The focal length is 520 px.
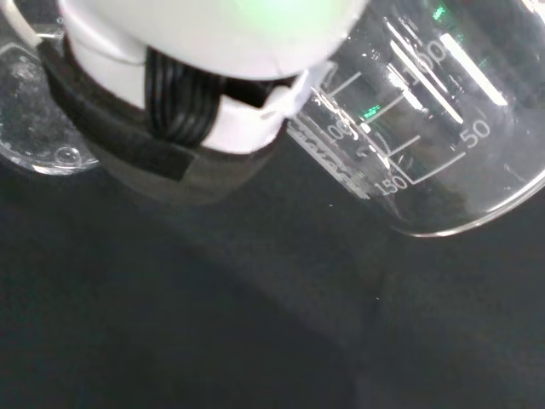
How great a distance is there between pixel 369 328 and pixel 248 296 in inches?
3.22

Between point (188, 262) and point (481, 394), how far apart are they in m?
0.218

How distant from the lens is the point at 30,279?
0.209 metres

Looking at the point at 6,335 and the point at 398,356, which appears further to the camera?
the point at 398,356

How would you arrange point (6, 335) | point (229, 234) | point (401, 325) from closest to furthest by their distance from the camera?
point (6, 335) → point (229, 234) → point (401, 325)

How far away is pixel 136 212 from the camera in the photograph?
239 mm

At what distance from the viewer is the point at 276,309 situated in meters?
0.269

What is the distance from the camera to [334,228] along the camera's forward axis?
0.994ft

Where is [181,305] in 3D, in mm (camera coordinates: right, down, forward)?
(-43, 46, 241)

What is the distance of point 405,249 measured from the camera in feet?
1.089

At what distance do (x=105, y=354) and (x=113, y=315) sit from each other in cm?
1.6

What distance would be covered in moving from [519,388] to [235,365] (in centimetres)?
22.3

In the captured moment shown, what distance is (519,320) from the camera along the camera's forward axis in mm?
379

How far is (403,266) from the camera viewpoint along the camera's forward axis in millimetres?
327

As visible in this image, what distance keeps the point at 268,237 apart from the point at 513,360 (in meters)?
0.210

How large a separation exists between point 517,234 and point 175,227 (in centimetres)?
27.9

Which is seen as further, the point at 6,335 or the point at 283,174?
the point at 283,174

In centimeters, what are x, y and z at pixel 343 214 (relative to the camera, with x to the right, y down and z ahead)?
(4.1, 0.5, 30.9)

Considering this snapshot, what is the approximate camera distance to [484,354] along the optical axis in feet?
1.149

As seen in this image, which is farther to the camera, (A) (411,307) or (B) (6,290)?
(A) (411,307)

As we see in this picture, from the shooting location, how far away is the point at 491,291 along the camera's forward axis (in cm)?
37.0

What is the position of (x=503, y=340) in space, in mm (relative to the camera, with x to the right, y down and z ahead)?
(158, 94, 364)

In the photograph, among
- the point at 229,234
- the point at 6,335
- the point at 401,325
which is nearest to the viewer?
the point at 6,335
